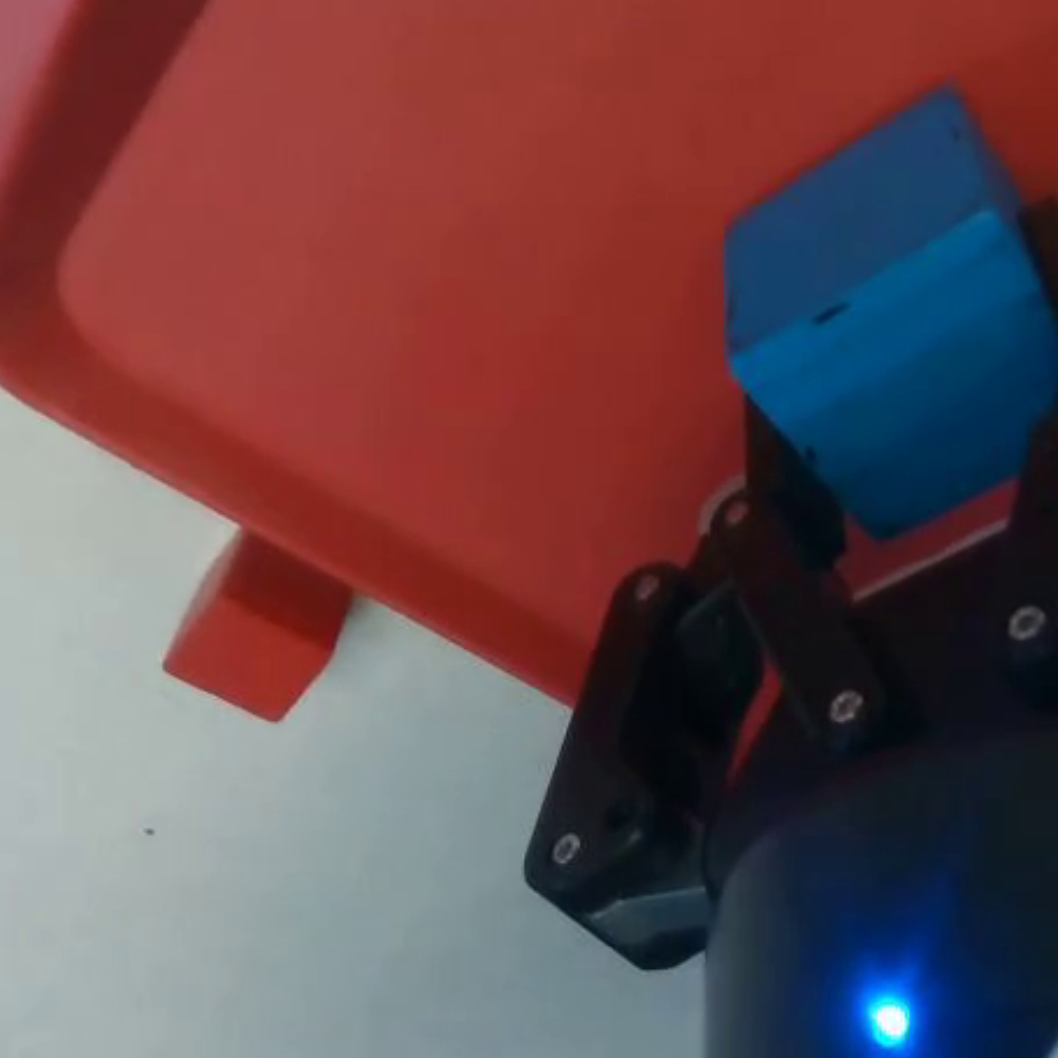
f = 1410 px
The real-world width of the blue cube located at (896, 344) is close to 4.8 cm.
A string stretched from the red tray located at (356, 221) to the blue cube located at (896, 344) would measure 11.6 cm.
